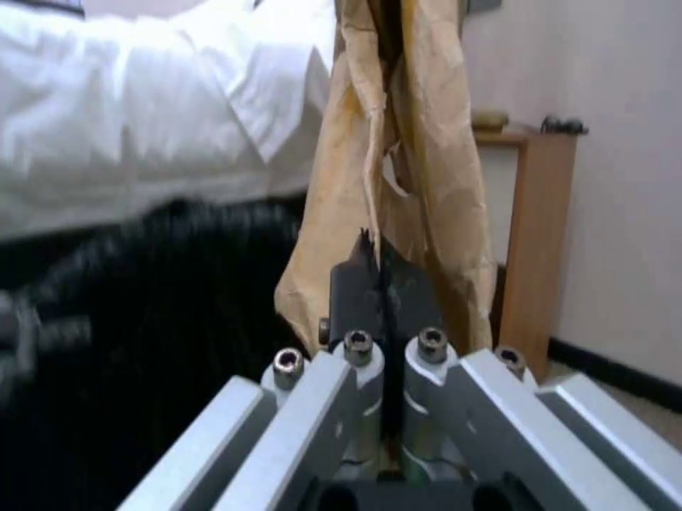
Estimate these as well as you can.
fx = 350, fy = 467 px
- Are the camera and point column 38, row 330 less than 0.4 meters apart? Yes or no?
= Yes
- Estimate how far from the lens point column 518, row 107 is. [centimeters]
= 89.6
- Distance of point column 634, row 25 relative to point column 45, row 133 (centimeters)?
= 107.0
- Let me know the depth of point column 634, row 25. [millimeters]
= 723
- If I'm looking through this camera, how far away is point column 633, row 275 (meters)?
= 0.767
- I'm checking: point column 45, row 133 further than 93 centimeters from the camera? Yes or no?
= No
